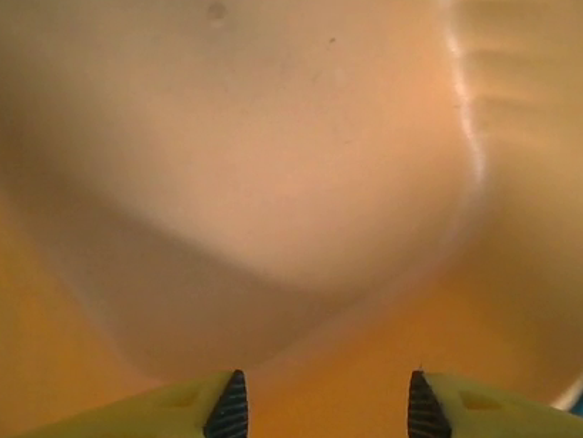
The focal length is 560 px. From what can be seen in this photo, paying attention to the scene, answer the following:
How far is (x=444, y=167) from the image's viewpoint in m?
0.18

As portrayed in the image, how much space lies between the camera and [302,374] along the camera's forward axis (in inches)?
7.08

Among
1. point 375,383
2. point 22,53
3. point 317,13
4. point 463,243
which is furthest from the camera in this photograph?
point 463,243

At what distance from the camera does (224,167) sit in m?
0.15

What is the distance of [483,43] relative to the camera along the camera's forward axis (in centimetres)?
15.5

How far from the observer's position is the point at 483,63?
160 mm

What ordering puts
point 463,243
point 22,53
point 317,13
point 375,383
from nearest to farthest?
point 22,53, point 317,13, point 375,383, point 463,243

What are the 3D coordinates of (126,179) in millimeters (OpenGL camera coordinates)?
(-41, 10, -140)

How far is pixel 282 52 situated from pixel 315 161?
0.108ft

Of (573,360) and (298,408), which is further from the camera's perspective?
(298,408)

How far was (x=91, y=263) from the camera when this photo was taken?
0.14m

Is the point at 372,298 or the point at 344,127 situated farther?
the point at 372,298

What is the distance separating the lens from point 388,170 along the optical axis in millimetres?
168

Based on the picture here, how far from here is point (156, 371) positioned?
0.16 m

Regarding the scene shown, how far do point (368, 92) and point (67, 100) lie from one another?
0.258ft

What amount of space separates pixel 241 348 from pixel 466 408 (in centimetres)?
10.5

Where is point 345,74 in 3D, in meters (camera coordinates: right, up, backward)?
(0.015, 0.040, -0.151)

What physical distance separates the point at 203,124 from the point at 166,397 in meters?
0.08

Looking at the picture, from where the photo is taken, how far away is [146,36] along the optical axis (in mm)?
128

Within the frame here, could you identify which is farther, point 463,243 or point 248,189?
point 463,243

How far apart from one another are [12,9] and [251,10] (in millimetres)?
53

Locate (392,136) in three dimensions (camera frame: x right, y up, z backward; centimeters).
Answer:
(3.0, 2.5, -16.4)

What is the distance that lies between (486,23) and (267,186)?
0.251 feet
